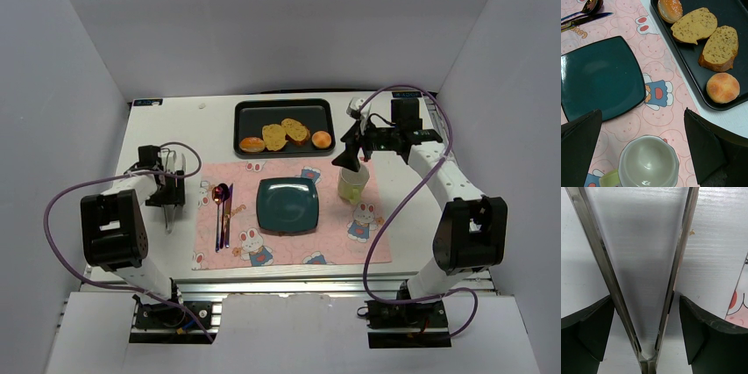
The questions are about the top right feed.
Q1. Is the toast slice at pixel (719, 48) less than 50 cm from the camera? Yes or no?
A1. yes

Q2. Depth reading at the cup at pixel (648, 164) in cm? Roughly is fine. Just the number.
A2. 29

Q3. depth from camera for the mat at pixel (660, 43)
(in cm) Roughly is fine. Just the number.
A3. 38

